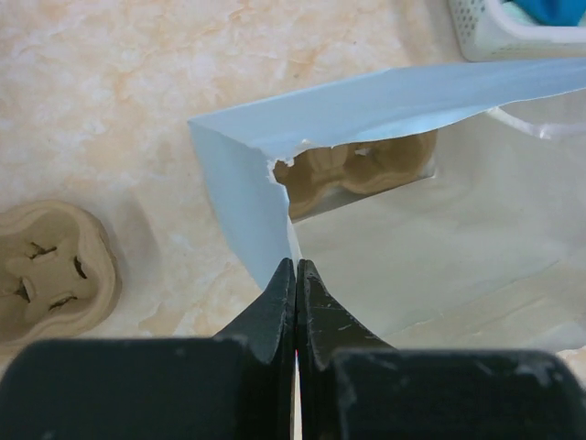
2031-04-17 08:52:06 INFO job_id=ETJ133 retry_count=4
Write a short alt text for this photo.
A black gripper holds an open light-blue and white container above a mottled beige surface, with brown molded holders nearby.
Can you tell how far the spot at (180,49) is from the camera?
42.7 centimeters
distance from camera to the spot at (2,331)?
29.1 centimeters
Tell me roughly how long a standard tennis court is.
A standard tennis court is about 23.77 metres (78 feet) long.
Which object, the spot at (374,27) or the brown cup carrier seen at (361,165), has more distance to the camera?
the spot at (374,27)
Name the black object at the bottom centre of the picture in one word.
Gripper
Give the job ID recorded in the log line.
The job ID is ETJ133.
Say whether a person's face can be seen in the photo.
No, there's no face in view.
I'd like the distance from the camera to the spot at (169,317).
36.8 centimeters
